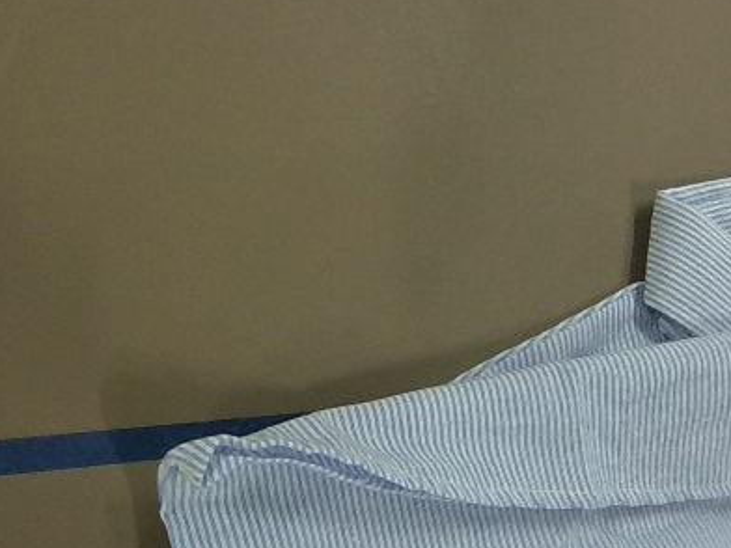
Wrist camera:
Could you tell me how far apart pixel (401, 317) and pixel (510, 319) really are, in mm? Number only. 41
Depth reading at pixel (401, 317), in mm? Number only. 288
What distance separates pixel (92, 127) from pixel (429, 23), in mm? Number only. 122
